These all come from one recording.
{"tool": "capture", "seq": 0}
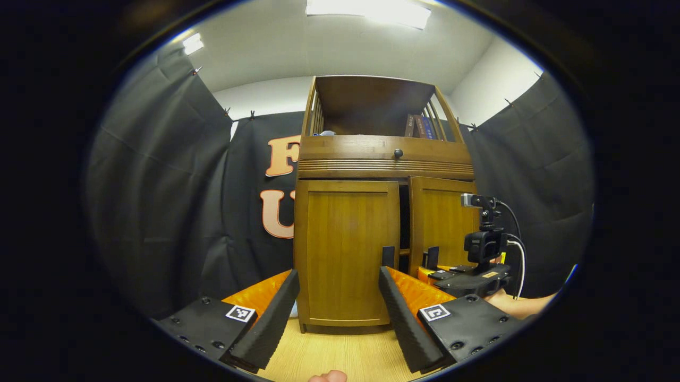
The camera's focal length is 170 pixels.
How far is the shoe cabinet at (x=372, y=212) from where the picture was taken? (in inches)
It's roughly 17.2in from the lens.
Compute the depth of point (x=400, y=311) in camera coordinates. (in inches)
I'd say 3.0in.
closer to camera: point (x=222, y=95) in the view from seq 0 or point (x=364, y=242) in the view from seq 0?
Point (x=364, y=242) in the view from seq 0 is closer to the camera.
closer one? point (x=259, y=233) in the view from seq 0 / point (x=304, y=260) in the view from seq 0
point (x=304, y=260) in the view from seq 0
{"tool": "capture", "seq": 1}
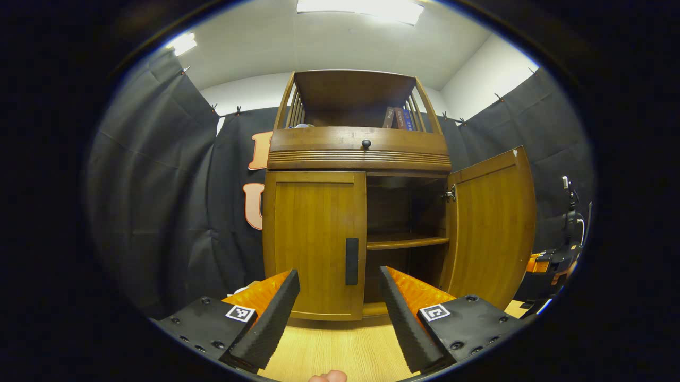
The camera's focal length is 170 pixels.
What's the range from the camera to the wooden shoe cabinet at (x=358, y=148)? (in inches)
Its depth is about 18.7in.
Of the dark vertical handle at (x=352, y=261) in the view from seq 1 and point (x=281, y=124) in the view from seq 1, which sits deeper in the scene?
Point (x=281, y=124) in the view from seq 1 is further away.
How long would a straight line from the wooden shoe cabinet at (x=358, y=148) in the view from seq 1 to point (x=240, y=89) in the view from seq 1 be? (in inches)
~77.7in
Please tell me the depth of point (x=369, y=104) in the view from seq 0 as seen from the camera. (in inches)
That's 31.8in.
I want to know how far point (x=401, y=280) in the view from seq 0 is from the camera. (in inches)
Maybe 4.8in.
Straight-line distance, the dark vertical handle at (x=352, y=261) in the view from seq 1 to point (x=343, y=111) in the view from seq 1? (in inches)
approx 35.5in
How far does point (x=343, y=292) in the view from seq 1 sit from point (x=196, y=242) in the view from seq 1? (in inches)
They're about 33.5in apart.
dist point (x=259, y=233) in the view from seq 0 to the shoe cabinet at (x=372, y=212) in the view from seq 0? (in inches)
Around 30.1in.
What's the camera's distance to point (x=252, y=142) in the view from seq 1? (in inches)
The camera is 38.5in from point (x=252, y=142) in the view from seq 1.
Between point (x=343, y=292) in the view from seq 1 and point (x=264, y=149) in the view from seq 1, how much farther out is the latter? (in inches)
By about 21.8in.
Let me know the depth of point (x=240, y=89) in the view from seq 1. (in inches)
54.9in or so.
